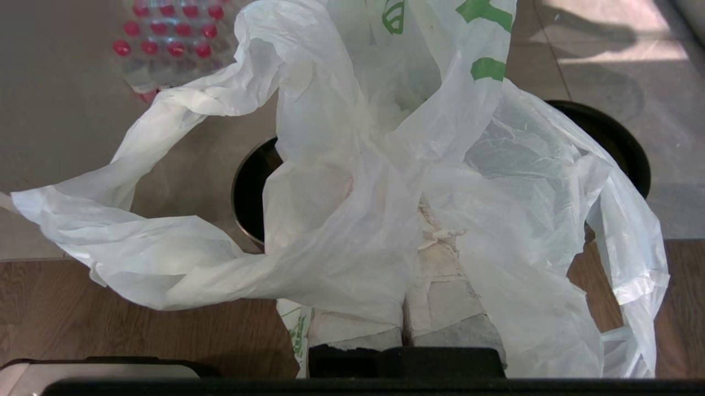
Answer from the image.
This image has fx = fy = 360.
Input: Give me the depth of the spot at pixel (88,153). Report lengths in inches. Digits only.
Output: 26.9
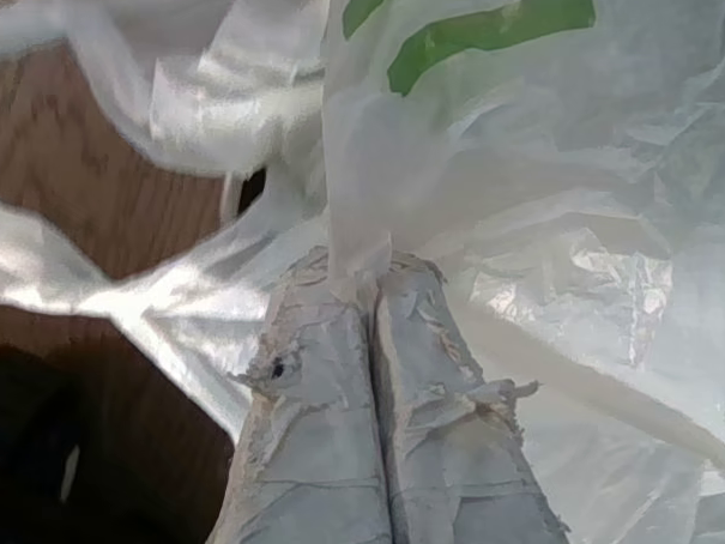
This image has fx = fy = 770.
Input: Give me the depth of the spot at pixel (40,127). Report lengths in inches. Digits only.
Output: 20.2
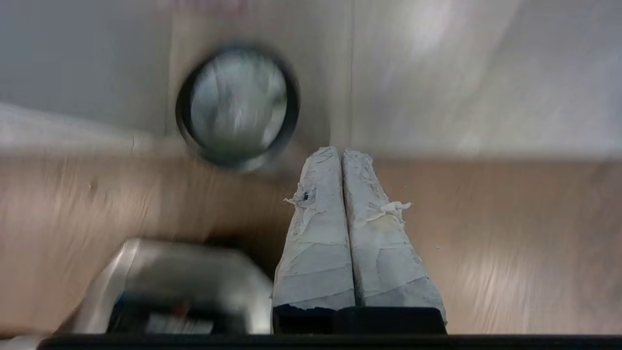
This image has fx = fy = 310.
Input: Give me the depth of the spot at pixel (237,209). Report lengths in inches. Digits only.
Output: 33.3
